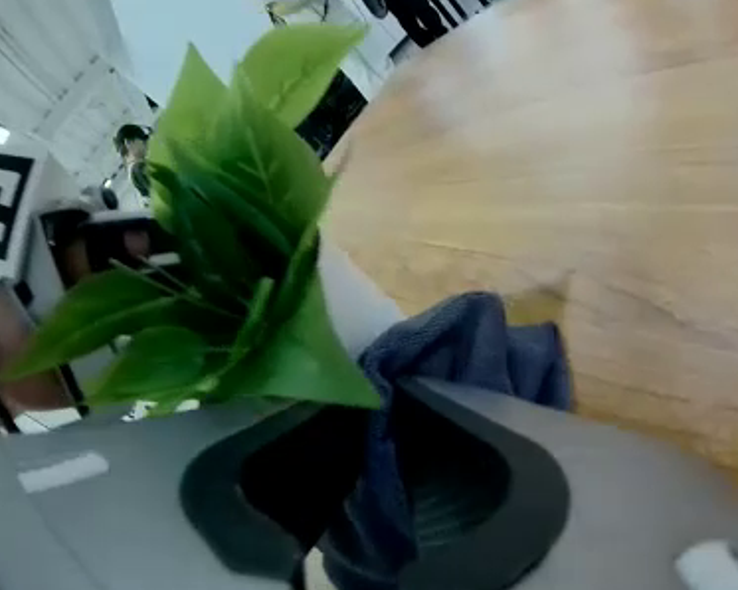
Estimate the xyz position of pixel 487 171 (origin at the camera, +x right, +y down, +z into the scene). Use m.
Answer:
(0.101, -0.102, 0.226)

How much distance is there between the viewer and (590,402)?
0.111 m

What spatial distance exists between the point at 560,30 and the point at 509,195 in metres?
0.269

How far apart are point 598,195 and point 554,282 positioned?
0.060 metres

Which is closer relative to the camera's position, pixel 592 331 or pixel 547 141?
pixel 592 331

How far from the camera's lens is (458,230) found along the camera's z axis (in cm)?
22.4

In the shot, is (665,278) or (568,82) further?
(568,82)

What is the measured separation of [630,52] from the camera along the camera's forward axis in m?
0.140

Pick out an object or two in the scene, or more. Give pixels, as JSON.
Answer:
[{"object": "dark blue cloth", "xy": [463, 343]}, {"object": "leaves", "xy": [228, 224]}]

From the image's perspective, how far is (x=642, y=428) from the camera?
0.298ft

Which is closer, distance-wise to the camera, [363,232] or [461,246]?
[461,246]

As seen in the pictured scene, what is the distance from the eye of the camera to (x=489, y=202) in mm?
210

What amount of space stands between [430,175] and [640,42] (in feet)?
0.793

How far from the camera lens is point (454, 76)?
39.5 cm

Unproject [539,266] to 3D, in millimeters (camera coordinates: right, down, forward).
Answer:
(98, -13, 157)

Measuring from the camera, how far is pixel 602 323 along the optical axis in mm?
118

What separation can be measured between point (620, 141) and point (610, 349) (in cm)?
13.2

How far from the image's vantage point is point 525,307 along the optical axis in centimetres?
15.5
